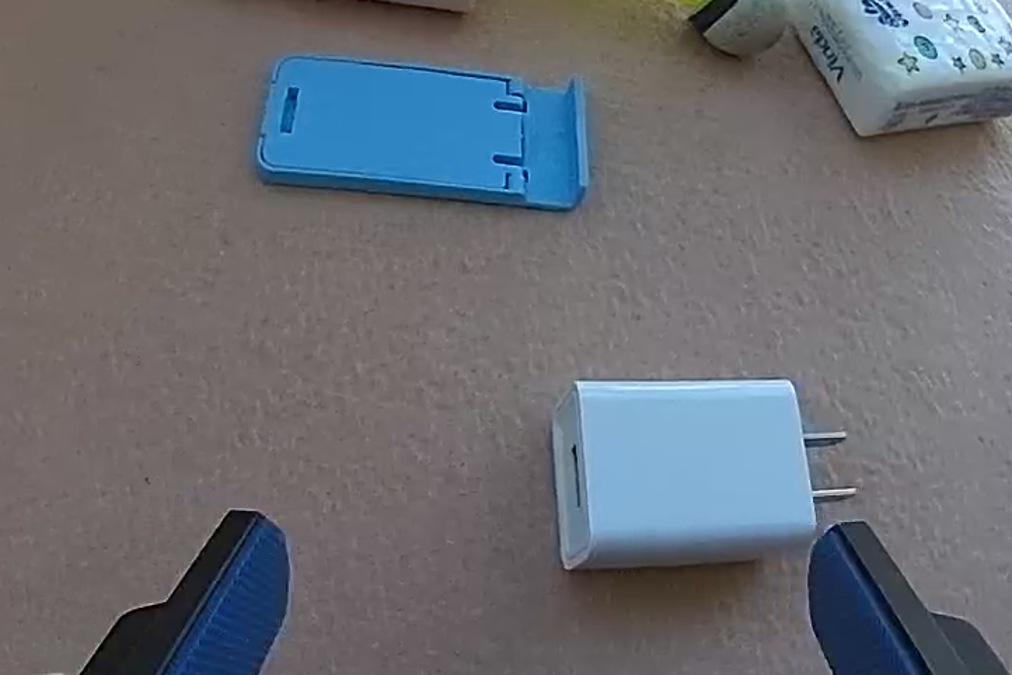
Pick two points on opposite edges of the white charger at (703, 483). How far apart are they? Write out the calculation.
Actual size ≈ 3.5 cm
Edge pixels: (698, 382), (707, 561)
Apparent size = √((707 − 698)² + (561 − 382)²) = 179 px
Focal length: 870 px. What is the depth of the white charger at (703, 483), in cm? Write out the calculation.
Depth = focal length × actual size ÷ apparent size = 870 × 3.5 ÷ 179 = 17.0 cm
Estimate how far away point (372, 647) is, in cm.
15.2
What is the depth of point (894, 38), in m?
0.22
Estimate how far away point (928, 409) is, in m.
0.20
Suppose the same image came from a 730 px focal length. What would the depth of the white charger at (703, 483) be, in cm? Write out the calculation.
Depth = focal length × actual size ÷ apparent size = 730 × 3.5 ÷ 179 = 14.3 cm
